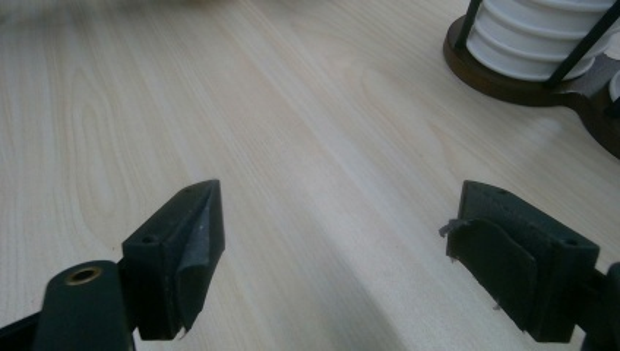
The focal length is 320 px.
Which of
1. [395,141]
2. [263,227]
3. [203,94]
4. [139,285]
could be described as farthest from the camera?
[203,94]

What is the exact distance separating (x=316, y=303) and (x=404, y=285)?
0.042 metres

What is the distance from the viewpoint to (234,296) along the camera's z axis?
14.9 centimetres

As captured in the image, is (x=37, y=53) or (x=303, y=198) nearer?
(x=303, y=198)

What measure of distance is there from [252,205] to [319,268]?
5.1 centimetres

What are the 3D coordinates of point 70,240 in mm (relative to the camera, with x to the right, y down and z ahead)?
(-126, 35, 167)

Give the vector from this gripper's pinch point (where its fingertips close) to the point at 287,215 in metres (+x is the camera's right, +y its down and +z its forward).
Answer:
(-0.021, 0.015, 0.060)

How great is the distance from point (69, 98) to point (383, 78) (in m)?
0.232

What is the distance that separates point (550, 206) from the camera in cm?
17.0

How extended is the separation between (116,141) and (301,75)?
136 millimetres

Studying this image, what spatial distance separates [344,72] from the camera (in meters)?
0.239

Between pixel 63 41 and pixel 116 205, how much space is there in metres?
0.194

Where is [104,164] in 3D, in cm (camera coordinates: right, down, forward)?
(-12.7, -0.7, 19.6)

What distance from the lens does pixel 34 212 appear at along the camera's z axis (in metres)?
0.178

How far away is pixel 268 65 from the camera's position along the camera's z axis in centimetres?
24.8

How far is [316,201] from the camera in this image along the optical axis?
0.177m

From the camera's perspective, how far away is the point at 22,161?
0.199 m

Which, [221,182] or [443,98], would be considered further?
[443,98]

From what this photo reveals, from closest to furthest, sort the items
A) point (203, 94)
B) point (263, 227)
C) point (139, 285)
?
point (139, 285) < point (263, 227) < point (203, 94)

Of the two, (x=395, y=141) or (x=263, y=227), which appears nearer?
(x=263, y=227)

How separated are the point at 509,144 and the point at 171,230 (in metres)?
0.202

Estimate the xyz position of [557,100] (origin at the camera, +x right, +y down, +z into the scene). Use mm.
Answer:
(163, -49, 207)

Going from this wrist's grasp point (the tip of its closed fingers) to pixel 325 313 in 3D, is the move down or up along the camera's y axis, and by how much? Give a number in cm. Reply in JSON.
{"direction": "down", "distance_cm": 5.6}

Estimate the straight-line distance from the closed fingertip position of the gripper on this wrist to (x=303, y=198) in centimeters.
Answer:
6.7

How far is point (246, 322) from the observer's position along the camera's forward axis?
0.142 meters

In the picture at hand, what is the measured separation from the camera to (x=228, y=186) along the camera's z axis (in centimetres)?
18.4

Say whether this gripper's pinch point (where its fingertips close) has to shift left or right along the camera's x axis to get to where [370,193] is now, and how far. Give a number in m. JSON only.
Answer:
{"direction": "right", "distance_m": 0.026}
